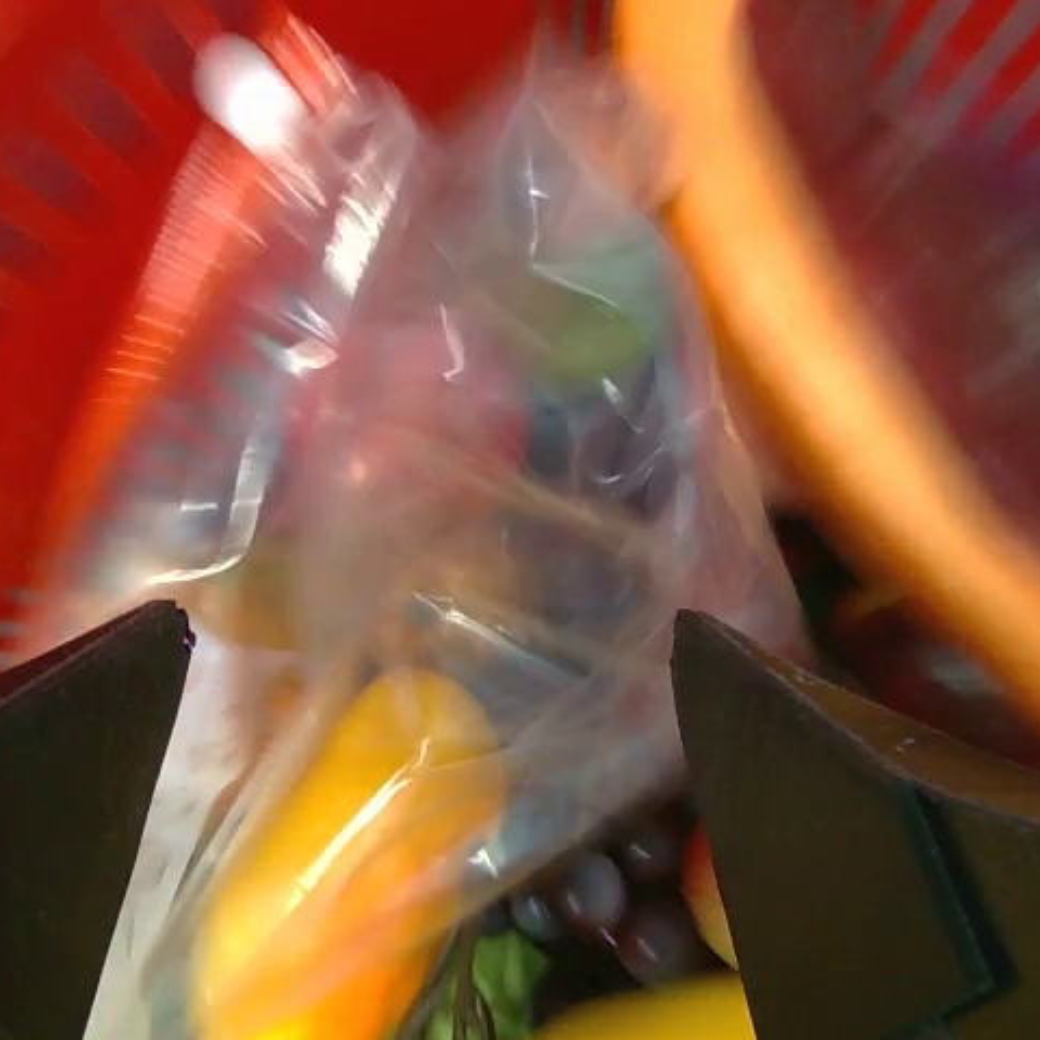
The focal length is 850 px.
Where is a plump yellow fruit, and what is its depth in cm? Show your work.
Location: (341, 887)
Edges: (259, 830), (454, 916)
Span in pixels = sqrt((454 - 259)**2 + (916 - 830)**2) = 213 px
Real span ~ 5.2 cm
Depth = focal length * real span / span in pixels = 850 * 5.2 / 213 = 20.8 cm
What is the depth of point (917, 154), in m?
0.21
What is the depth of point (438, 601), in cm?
22.6
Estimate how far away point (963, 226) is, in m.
0.21
